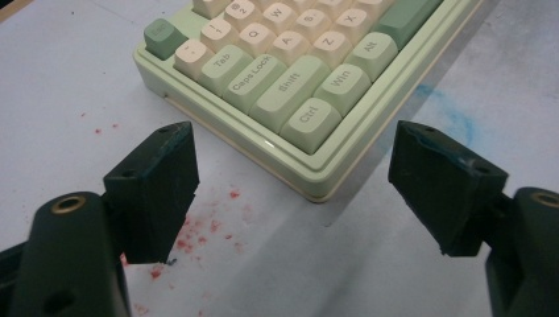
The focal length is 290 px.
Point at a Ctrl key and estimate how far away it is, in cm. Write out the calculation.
Location: (310, 120)
Edge pixels: (295, 143), (328, 103)
Apparent size = sqrt((328 - 295)^2 + (143 - 103)^2) = 52 px
True size: about 2.2 cm
Distance from the camera = focal length * true size / apparent size = 290 * 2.2 / 52 = 12.3 cm
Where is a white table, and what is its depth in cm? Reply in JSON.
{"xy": [66, 79], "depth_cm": 22.0}
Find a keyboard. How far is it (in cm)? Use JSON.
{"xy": [297, 73], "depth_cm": 13.3}
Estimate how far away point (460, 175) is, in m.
0.074
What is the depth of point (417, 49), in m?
0.137
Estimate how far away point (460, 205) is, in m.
0.074
